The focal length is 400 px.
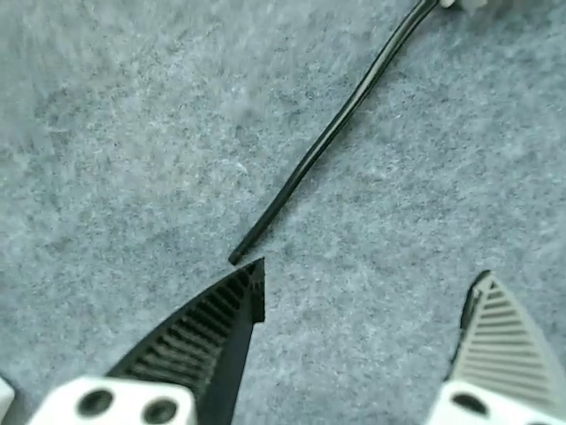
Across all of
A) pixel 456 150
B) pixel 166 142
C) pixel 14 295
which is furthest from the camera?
pixel 14 295

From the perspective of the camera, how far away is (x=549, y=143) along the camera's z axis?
148 millimetres

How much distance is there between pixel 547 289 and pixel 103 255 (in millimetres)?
193

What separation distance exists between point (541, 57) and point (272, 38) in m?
0.099

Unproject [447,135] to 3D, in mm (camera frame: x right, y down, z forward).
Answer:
(64, -29, 154)

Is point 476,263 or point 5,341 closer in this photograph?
point 476,263

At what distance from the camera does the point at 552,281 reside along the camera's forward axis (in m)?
0.156

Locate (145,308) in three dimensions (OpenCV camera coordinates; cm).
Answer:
(-6.5, 4.6, 19.1)

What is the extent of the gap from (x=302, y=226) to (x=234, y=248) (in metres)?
0.032

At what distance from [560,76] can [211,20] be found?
5.25 inches

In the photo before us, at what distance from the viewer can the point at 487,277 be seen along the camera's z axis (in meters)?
0.109

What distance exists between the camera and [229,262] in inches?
7.09

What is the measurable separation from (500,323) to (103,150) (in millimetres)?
168

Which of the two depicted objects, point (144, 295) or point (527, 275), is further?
point (144, 295)

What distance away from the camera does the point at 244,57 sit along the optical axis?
0.163 m

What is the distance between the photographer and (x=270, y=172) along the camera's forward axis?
6.66 inches

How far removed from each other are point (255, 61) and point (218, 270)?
91 millimetres

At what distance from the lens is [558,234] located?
0.502 ft

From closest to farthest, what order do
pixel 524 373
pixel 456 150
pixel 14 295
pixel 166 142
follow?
pixel 524 373
pixel 456 150
pixel 166 142
pixel 14 295

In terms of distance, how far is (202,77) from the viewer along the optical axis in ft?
0.550

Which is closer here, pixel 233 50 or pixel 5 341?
pixel 233 50

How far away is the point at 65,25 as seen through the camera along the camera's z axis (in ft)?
0.575

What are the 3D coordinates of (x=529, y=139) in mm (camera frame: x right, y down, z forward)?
(92, -27, 149)
